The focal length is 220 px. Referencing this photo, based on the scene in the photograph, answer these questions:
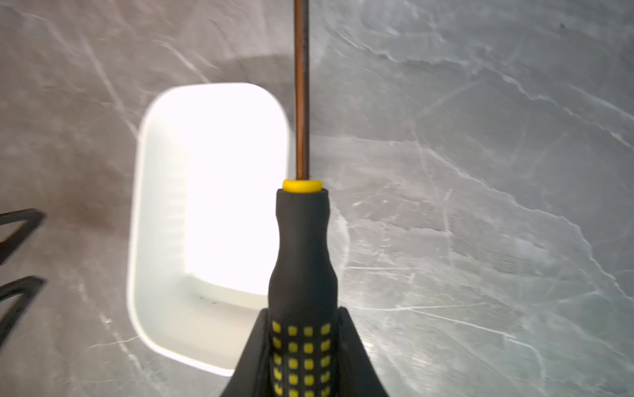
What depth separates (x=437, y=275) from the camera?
0.21 meters

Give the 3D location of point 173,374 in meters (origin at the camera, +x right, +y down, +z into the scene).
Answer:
(-0.182, 0.224, 0.293)

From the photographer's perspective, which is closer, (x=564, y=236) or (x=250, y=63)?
(x=564, y=236)

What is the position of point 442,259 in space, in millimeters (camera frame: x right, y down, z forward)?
(126, 60, 213)

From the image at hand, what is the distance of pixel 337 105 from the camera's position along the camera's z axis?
24.4 cm

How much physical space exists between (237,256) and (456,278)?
0.23m

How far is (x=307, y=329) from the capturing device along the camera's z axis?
6.7 cm

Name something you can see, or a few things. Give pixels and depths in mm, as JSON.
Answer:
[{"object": "screwdriver", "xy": [302, 247], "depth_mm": 73}]

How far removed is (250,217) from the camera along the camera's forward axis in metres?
0.27

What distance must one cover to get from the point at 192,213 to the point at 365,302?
230 millimetres

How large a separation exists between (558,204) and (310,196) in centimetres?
24.3

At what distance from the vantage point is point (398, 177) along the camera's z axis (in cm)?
22.6

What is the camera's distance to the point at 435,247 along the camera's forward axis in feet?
0.70

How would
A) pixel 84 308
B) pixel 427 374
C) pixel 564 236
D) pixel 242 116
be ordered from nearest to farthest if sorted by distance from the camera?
pixel 564 236 < pixel 427 374 < pixel 242 116 < pixel 84 308

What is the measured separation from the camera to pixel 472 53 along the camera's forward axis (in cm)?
21.1

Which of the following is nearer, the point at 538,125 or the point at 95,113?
the point at 538,125

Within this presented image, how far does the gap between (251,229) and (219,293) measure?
8.7 cm

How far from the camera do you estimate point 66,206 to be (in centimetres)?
35.7
